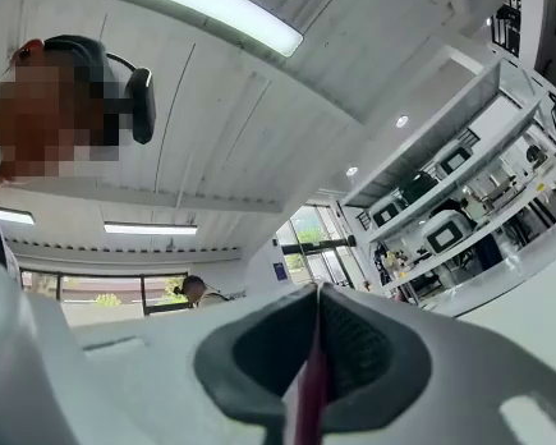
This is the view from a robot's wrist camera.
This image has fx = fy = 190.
Q: how about the spot at pixel (x=400, y=96), is it farther than 300 cm from the camera
Answer yes or no.
A: no
Q: Depth estimate for the spot at pixel (x=426, y=279), please.
A: The depth is 210 cm.
Q: Could you estimate how far the spot at pixel (x=262, y=30) is from the camera?
A: 89 cm.
Q: What's the as-the-crow-flies distance from the spot at pixel (x=166, y=306) to the spot at pixel (x=460, y=169)?
A: Around 515 cm.
Q: For this image, determine the depth of the spot at pixel (x=193, y=203).
A: 276 cm from the camera.
Q: distance the spot at pixel (x=193, y=203) and the spot at pixel (x=262, y=30)
A: Best guess: 236 cm.
